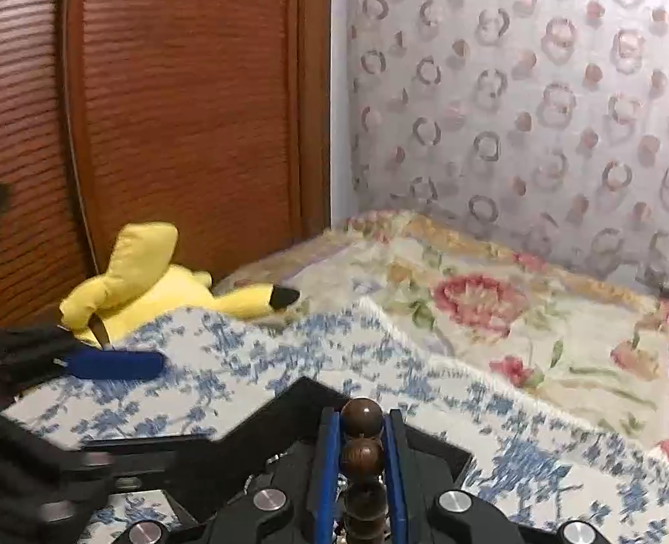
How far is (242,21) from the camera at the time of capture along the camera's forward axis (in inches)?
37.51

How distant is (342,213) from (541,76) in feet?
4.486

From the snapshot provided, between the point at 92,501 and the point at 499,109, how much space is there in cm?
202.8

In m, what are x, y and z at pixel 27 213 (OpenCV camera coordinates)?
(-0.646, -0.147, 0.663)

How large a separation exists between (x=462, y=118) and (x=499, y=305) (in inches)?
47.78

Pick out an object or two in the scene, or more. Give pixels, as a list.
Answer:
- dark wooden bead bracelet (363,471)

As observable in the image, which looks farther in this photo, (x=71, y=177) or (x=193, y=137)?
(x=193, y=137)

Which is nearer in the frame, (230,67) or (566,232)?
(230,67)

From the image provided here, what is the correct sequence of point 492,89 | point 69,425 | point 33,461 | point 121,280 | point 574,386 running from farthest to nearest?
point 492,89
point 574,386
point 121,280
point 69,425
point 33,461

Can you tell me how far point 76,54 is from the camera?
616 mm

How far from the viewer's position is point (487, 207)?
193.3cm

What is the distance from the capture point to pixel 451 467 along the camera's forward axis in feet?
0.669

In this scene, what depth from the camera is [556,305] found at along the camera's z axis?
98.8cm

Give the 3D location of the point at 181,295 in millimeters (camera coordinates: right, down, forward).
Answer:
(-266, 36, 665)

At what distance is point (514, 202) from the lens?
1.842 metres

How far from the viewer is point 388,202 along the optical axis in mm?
2254

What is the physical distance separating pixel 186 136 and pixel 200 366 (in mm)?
753

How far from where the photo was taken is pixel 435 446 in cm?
21.5
